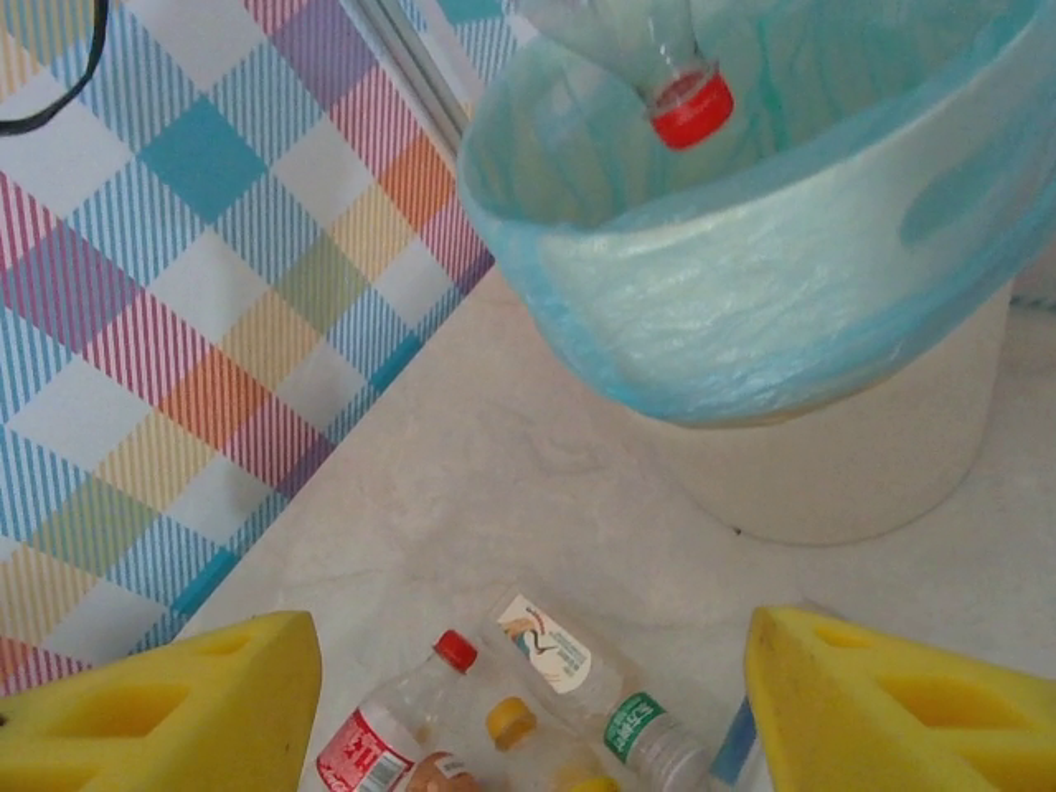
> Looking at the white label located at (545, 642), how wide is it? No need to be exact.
Approximately 3 centimetres
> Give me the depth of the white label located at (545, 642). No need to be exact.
Approximately 42 centimetres
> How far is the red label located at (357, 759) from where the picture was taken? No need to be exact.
Approximately 43 centimetres
